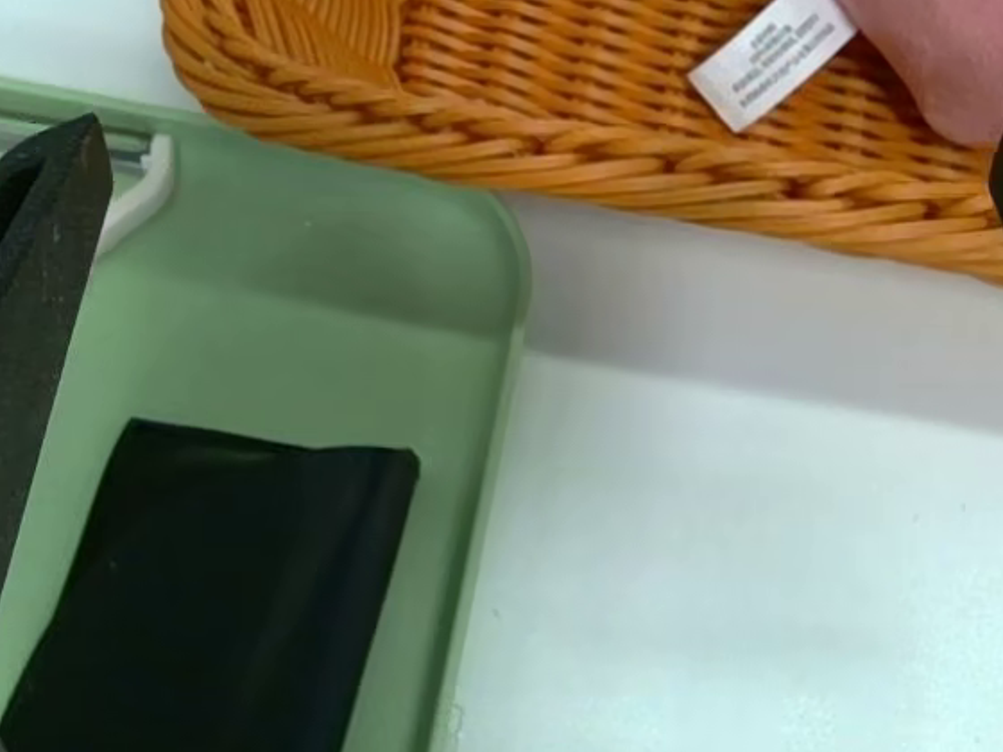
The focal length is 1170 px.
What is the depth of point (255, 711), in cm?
23.2
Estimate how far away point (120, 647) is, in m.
0.241
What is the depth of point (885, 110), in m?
0.309
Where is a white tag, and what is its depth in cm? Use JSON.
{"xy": [790, 40], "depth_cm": 29.5}
